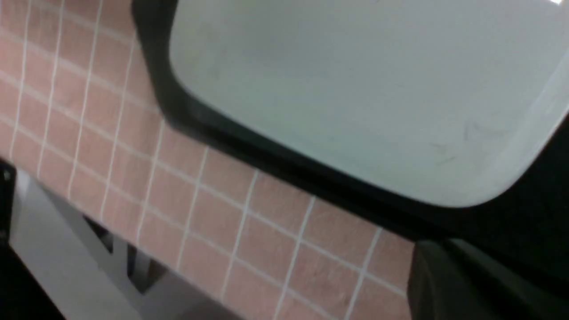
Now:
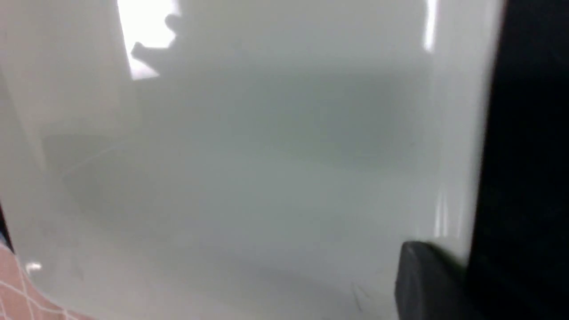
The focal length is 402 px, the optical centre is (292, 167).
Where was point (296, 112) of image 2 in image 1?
[472, 15]
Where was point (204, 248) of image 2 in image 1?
[353, 103]
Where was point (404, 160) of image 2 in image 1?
[532, 56]
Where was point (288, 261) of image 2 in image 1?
[421, 116]
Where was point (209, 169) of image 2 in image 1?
[386, 45]
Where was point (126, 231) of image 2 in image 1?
[286, 85]
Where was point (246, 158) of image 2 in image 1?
[420, 41]
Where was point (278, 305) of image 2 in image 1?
[398, 149]
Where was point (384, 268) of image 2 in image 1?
[493, 124]
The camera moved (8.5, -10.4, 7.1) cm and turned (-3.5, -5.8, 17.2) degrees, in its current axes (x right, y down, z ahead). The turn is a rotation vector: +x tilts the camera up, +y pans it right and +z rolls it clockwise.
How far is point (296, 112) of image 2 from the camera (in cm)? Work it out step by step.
In image 1: (472, 15)
Lens distortion: small
Without the rotation = (472, 15) rotated by (3.5, 5.8, -17.2) degrees = (467, -78)
Disparity in y = -78 - 112 = -190 px
Pixels from centre = -78 - 167 = -245 px
Depth = (focal length * move down - pixels from centre * move ahead) / disparity = (402 * (-10.4) - (-245) * 7.1) / (-190) = (-4180.8 - (-1739.5)) / (-190) = -2441.3 / (-190) = 12.8 cm
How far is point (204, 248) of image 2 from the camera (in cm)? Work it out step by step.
In image 1: (353, 103)
Lens distortion: small
Without the rotation = (353, 103) rotated by (3.5, 5.8, -17.2) degrees = (370, 55)
Disparity in y = 55 - 248 = -193 px
Pixels from centre = 55 - 167 = -112 px
Depth = (focal length * move down - pixels from centre * move ahead) / disparity = (402 * (-10.4) - (-112) * 7.1) / (-193) = (-4180.8 - (-795.2)) / (-193) = -3385.6 / (-193) = 17.5 cm
